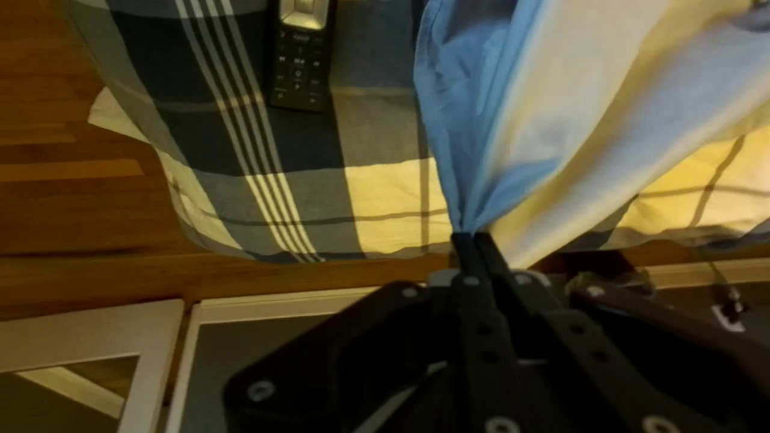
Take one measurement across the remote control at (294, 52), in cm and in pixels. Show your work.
True size ≈ 4.2 cm
Endpoints: (274, 51), (329, 56)
Apparent size = √((329 − 274)² + (56 − 51)²) = 55 px
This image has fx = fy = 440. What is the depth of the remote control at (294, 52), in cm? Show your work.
Distance = focal length × true size ÷ apparent size = 440 × 4.2 ÷ 55 = 33.6 cm
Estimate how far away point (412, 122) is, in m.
0.407
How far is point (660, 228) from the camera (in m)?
0.525
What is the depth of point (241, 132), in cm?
40.2
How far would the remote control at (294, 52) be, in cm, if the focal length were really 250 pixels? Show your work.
Distance = focal length × true size ÷ apparent size = 250 × 4.2 ÷ 55 = 19.1 cm
